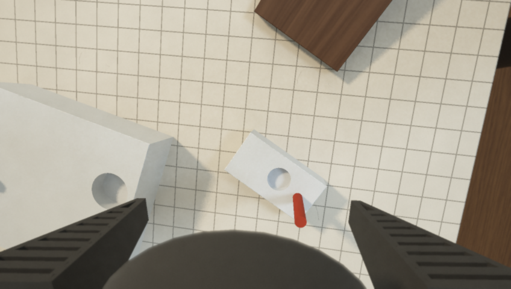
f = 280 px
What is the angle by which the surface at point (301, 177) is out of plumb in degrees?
About 90°.
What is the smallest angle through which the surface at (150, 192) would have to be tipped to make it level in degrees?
About 90°.
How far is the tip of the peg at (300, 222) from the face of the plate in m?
About 0.051 m.
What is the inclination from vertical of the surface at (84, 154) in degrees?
About 90°.
